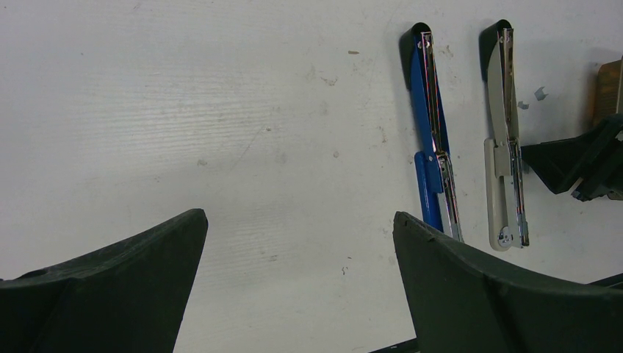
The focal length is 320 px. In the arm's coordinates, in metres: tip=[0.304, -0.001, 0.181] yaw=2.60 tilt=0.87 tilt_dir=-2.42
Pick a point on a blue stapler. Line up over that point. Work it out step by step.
Blue stapler: pixel (433, 165)
Going straight down, the gripper lands at: (246, 184)
Error right in the picture ≈ 0.204 m
Error up in the picture ≈ 0.019 m
Picture right, in the arm's axes = (cos(yaw), sin(yaw)) = (cos(2.60), sin(2.60)) = (-0.857, 0.516)
Picture up, in the arm's axes = (-sin(yaw), cos(yaw)) = (-0.516, -0.857)
Move = error right · picture right + error up · picture up = 0.204 · (-0.857, 0.516) + 0.019 · (-0.516, -0.857) = (-0.185, 0.089) m
Target = tip + move = (0.304, -0.001) + (-0.185, 0.089) = (0.119, 0.088) m
Length of the move = √((-0.185)² + 0.089²) = 0.205 m
Lined up already (within 0.02 m)? 0.205 ≥ 0.02, so no
